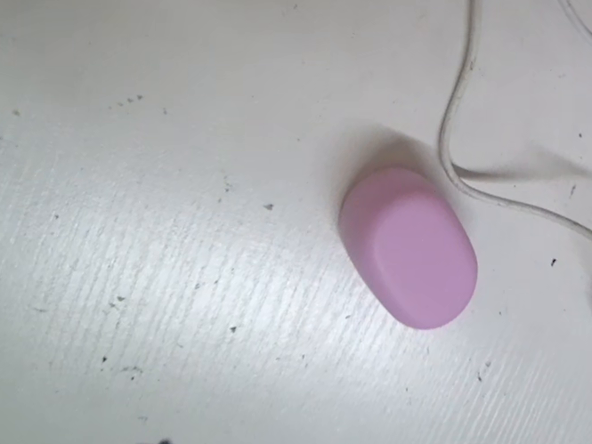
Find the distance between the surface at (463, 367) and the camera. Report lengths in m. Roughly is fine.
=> 0.26 meters
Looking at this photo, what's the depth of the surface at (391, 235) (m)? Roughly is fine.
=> 0.21 meters
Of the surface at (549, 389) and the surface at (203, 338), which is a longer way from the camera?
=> the surface at (549, 389)
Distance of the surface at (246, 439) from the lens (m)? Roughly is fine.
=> 0.25 meters
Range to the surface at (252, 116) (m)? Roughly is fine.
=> 0.21 meters
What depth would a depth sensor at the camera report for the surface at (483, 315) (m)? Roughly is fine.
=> 0.26 meters
